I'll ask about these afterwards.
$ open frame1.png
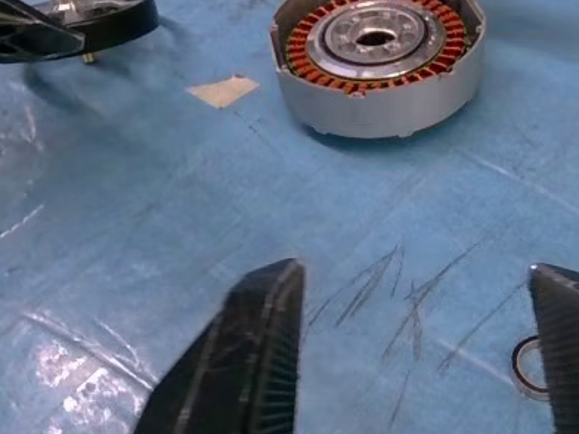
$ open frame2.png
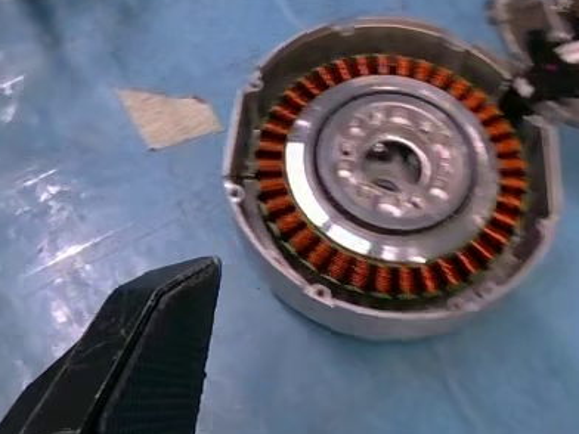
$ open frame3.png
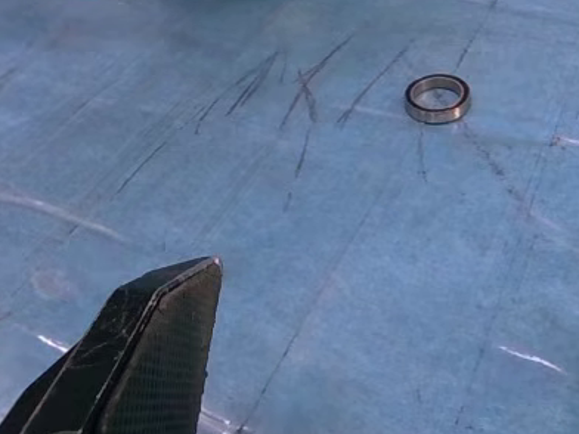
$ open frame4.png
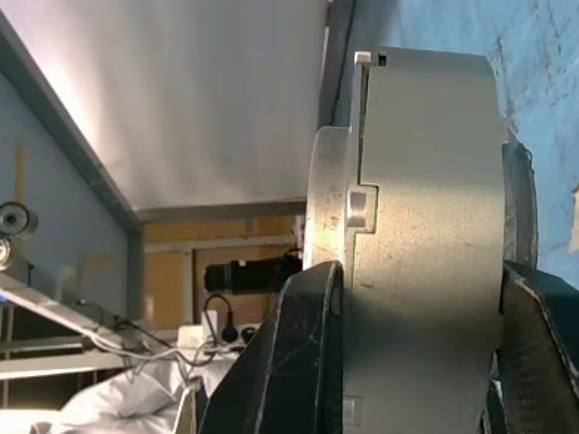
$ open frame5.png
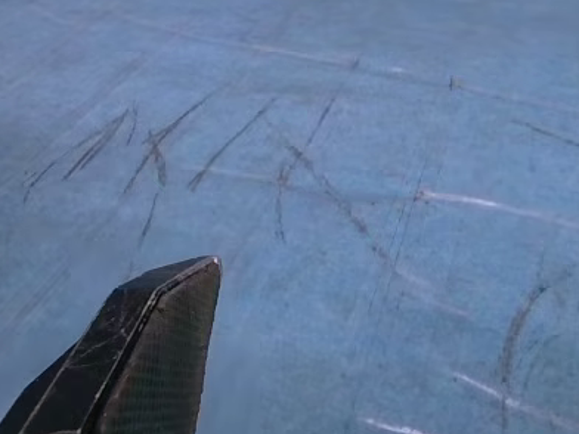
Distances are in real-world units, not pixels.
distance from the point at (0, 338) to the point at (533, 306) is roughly 121 mm
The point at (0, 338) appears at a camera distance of 136 mm.
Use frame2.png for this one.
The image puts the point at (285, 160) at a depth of 162 mm.
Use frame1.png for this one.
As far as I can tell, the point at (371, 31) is 254 mm from the camera.
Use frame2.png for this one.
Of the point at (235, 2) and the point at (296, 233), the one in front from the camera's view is the point at (296, 233).
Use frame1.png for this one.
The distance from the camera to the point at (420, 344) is 185 mm.
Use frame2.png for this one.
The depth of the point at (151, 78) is 206 mm.
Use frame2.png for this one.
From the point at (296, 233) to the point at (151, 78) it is 87 mm.
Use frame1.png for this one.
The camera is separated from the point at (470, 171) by 227 mm.
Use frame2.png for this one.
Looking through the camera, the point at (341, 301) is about 140 mm away.
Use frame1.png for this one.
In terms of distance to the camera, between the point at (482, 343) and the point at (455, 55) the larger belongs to the point at (455, 55).
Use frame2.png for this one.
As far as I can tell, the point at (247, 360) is 166 mm from the camera.
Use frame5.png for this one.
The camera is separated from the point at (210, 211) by 163 mm.
